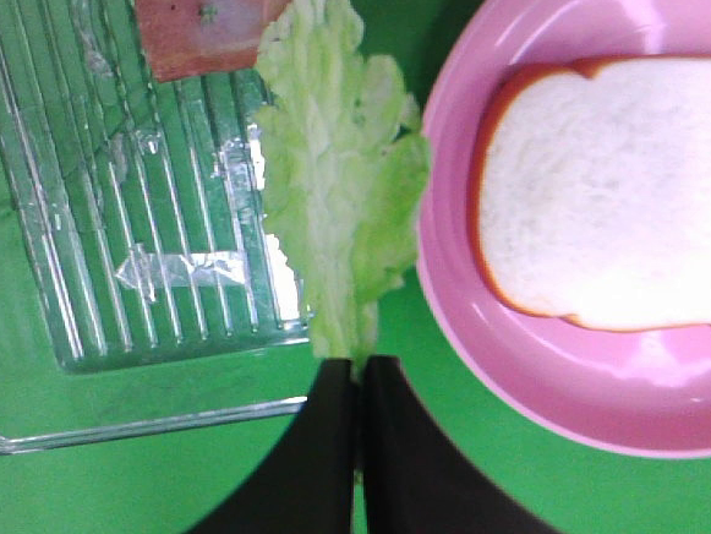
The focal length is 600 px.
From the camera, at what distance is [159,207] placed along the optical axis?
0.245 m

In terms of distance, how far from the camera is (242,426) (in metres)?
0.274

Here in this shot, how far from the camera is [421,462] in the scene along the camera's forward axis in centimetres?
8.1

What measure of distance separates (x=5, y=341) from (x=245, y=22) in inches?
6.67

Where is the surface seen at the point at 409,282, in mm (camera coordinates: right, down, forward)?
(23, 6, 254)

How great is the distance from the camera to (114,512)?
286 millimetres

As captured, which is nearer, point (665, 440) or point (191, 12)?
point (191, 12)

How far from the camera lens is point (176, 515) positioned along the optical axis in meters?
0.286

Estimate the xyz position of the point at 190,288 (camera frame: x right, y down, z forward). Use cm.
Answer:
(-6.9, 0.9, 25.4)

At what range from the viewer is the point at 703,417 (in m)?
0.249

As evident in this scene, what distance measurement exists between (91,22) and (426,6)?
12.6 centimetres

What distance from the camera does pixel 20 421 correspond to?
10.79 inches

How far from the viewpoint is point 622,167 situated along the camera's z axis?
0.695ft

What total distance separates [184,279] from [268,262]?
3.6cm

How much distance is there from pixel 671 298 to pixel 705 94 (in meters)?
0.074

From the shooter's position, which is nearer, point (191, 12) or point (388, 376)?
point (388, 376)

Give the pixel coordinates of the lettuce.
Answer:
(339,196)

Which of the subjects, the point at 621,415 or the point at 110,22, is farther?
the point at 621,415
